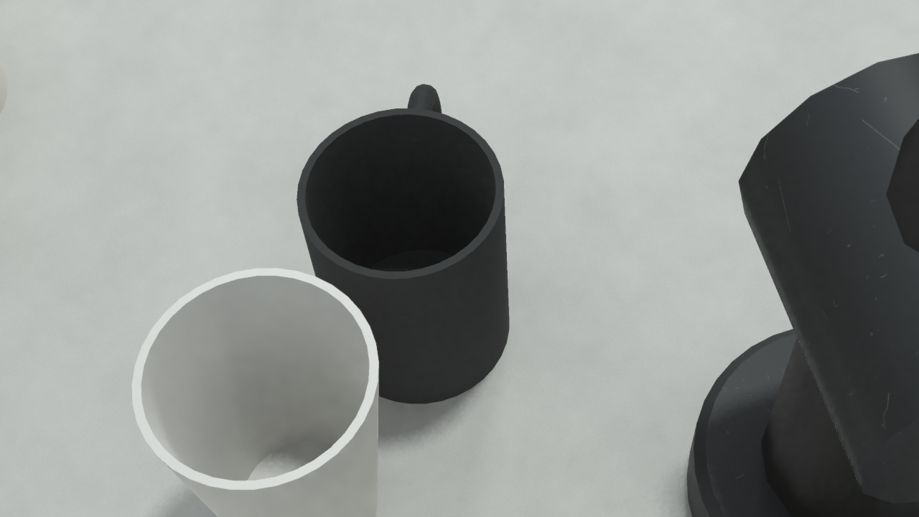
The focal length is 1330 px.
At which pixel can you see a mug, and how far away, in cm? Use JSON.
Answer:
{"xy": [408, 221], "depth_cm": 55.6}

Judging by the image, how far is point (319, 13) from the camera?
658 millimetres

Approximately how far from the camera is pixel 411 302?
18.57 inches

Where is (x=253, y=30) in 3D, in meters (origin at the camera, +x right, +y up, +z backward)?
(-0.102, 0.112, -0.654)

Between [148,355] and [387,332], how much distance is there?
0.311 ft

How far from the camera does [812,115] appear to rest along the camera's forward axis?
36.8cm

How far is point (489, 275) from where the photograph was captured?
487 mm

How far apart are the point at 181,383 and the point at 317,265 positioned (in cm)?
6.5

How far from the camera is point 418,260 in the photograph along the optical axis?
1.881 feet

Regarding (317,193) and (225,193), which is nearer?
(317,193)

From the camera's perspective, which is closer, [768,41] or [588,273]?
[588,273]

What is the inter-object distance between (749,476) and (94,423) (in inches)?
10.36

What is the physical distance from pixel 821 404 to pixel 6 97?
0.421 m

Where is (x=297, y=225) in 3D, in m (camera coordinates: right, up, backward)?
(-0.072, 0.015, -0.591)

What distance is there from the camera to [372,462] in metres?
0.462

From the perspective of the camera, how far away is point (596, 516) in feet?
1.679

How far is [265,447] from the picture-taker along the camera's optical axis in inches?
20.61

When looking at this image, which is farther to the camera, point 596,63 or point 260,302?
point 596,63
